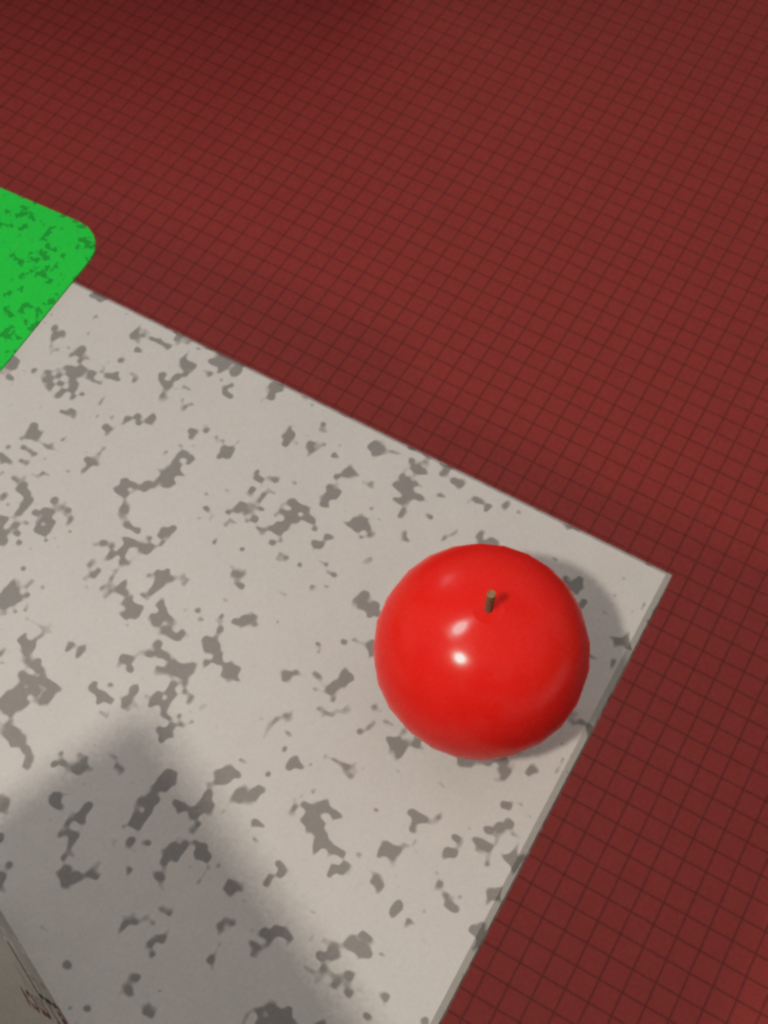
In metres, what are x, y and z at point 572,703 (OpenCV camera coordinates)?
(0.055, 0.056, 0.376)

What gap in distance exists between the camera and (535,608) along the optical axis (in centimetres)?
36.6

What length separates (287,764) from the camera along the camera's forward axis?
40.3cm

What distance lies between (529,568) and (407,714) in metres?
0.06

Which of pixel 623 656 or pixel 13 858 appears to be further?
pixel 623 656

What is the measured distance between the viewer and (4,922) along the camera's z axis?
37.1cm

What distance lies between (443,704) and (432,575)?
0.124 ft

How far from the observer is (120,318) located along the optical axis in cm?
48.7

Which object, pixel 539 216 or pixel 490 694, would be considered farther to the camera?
pixel 539 216

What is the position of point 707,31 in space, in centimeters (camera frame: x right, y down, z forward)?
(48.4, -71.9, 192.7)

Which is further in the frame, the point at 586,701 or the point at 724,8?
the point at 724,8

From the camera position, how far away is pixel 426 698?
365 mm

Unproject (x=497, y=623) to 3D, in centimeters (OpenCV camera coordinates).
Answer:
(3.2, 3.1, 36.1)

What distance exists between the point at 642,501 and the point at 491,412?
216mm

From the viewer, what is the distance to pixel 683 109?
6.067 ft

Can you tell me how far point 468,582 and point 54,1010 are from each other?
165 mm

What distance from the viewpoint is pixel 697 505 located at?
1.53 metres

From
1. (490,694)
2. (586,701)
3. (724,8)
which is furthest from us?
(724,8)

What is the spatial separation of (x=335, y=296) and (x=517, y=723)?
4.484ft

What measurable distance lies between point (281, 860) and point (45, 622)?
0.11 metres

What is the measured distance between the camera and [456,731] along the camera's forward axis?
0.37 m

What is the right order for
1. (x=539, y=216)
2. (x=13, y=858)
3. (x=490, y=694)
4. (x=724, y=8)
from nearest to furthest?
1. (x=490, y=694)
2. (x=13, y=858)
3. (x=539, y=216)
4. (x=724, y=8)

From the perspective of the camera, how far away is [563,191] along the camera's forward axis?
1773mm
